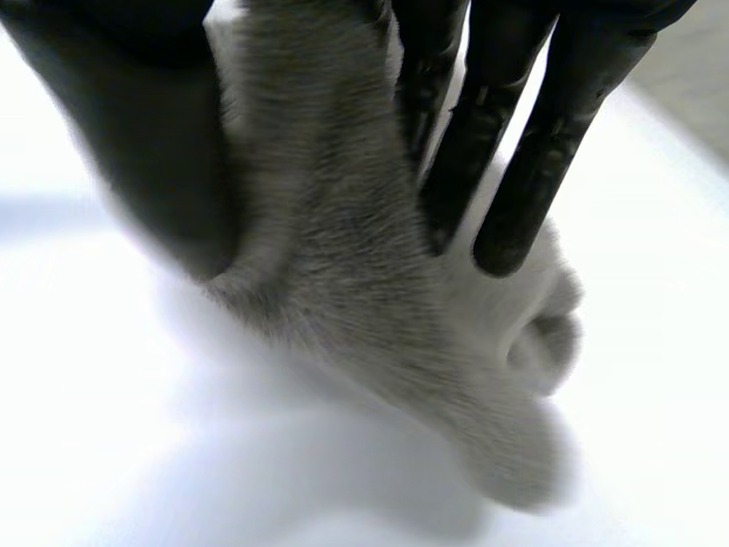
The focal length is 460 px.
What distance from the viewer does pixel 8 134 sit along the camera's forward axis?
37.8cm

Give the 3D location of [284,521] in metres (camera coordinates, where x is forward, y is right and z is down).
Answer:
(0.275, -0.048, 0.148)

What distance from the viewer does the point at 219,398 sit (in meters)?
0.306

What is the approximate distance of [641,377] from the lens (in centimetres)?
38.3

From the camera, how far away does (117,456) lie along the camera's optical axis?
278 millimetres

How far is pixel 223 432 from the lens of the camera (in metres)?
0.295

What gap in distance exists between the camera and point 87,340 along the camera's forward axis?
0.308 m

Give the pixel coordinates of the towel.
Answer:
(328, 238)

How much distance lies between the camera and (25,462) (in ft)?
0.878

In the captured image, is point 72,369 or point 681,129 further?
point 681,129

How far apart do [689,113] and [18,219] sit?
0.806 metres

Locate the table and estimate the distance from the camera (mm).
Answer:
(104, 401), 292 mm

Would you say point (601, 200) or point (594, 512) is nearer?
point (594, 512)

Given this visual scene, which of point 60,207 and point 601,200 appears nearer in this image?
point 60,207

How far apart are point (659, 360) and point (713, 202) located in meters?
0.266

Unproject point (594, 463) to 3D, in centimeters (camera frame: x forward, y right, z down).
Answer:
(33.5, 16.7, 13.8)

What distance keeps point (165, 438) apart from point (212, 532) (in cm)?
6.3

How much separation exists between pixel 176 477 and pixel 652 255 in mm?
467

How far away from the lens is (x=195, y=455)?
285mm
